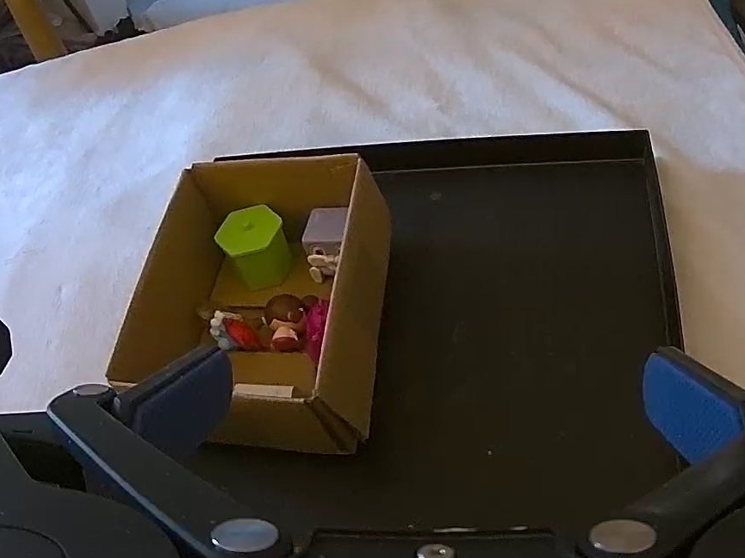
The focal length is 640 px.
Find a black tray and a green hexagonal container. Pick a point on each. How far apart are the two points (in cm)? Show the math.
Black tray: at (521, 284), depth ≈ 49.8 cm
Green hexagonal container: at (252, 245), depth ≈ 49.1 cm
Gap across the image ≈ 21.3 cm
Depth gap = 49.8 − 49.1 = 0.7 cm
Straight-line distance = √(gap across the image² + depth gap²) = √(21.3² + 0.7²) = 21.3 cm
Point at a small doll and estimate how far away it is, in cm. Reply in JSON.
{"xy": [284, 319], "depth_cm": 47.4}
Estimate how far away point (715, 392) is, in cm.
9.7
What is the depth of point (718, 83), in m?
0.628
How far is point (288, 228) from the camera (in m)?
0.539
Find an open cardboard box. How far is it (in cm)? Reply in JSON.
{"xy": [358, 290], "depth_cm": 43.5}
